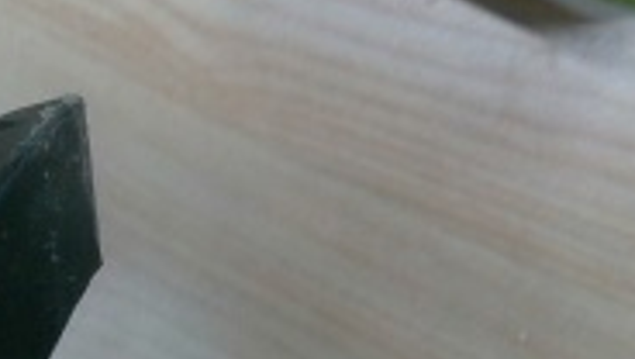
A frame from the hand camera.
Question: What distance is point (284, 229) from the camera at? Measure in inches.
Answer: 7 inches

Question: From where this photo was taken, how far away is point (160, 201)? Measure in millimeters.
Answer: 187 millimeters

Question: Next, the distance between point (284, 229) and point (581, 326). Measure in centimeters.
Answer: 8 centimeters

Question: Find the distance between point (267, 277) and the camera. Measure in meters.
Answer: 0.19 meters

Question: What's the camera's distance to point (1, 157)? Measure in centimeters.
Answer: 8 centimeters

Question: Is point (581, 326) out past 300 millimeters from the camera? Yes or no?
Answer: no

